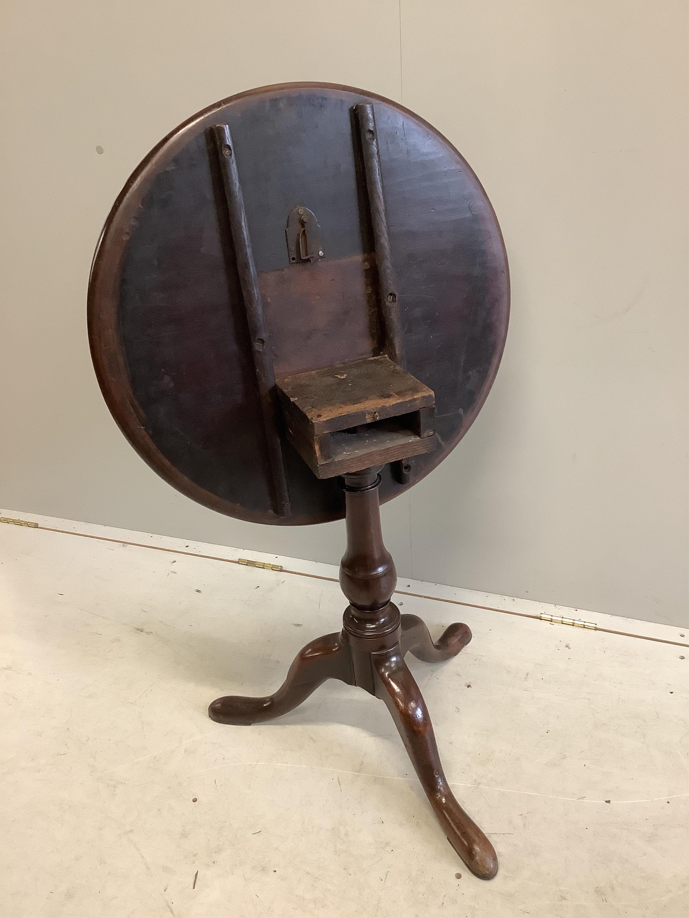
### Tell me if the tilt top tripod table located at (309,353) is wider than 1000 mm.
No.

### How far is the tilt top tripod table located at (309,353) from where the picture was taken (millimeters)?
1320 mm from the camera.

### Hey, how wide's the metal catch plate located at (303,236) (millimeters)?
That'd be about 45 mm.

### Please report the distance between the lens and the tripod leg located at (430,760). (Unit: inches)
Roughly 57.0 in from the viewpoint.

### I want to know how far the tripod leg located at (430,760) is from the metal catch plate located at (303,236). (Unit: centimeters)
About 77.8 cm apart.

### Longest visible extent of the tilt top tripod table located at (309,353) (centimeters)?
close to 107.5 cm

